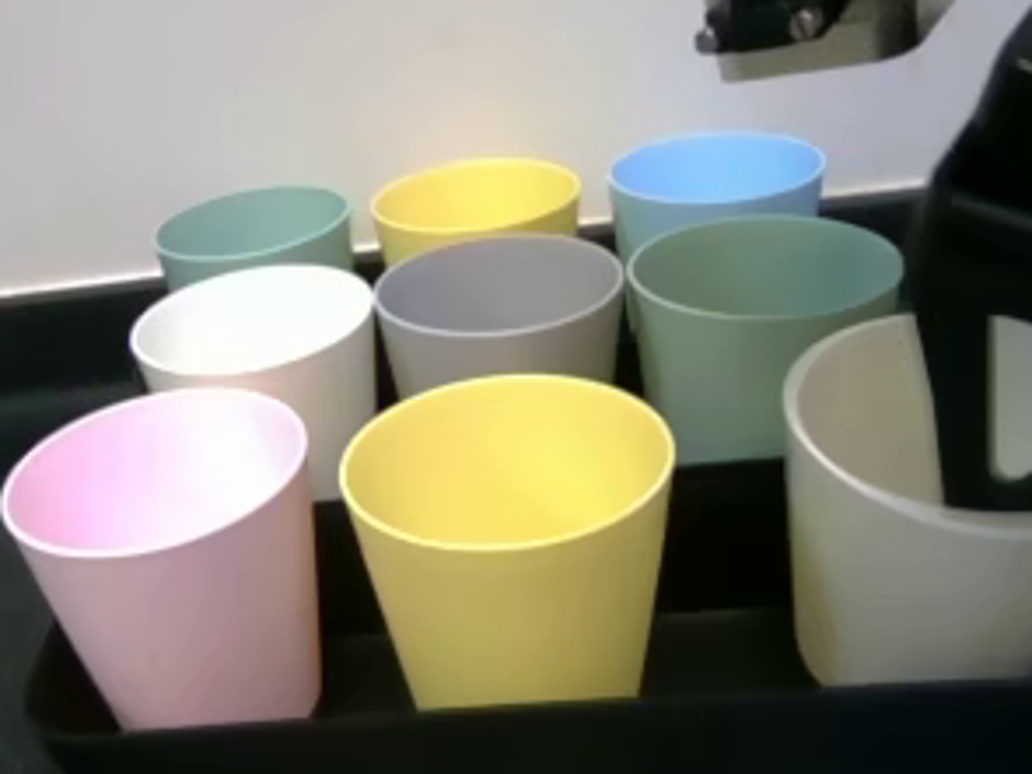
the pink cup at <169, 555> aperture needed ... 0.067 meters.
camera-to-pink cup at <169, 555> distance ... 0.249 meters.
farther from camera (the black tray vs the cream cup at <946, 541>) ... The black tray.
